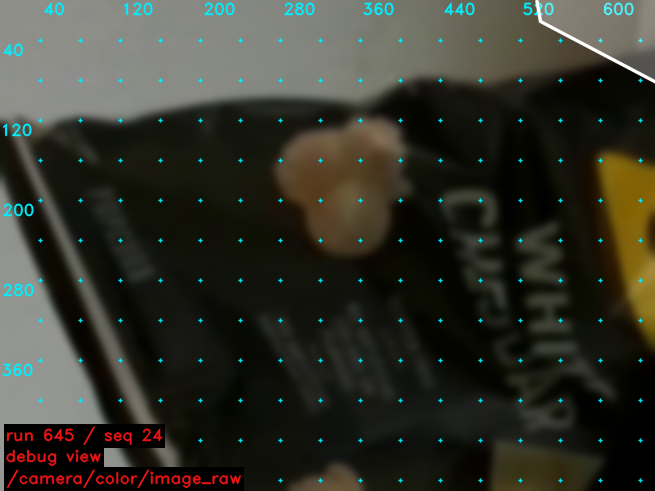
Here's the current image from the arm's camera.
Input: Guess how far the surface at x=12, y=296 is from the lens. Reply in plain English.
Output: Depth: 70.7 cm.
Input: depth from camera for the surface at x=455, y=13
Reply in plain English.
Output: Estimated at 98.0 cm.
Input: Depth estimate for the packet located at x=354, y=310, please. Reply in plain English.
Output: Depth: 13.4 cm.
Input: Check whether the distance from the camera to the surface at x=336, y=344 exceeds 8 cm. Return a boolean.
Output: True
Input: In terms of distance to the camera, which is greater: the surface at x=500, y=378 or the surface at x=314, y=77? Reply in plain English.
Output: The surface at x=314, y=77, by depth.
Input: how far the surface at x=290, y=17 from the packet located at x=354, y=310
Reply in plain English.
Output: They're about 68.3 cm apart.
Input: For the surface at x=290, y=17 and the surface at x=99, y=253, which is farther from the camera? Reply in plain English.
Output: My answer is the surface at x=290, y=17.
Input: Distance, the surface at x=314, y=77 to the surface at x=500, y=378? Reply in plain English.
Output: I'd say 73.5 cm.
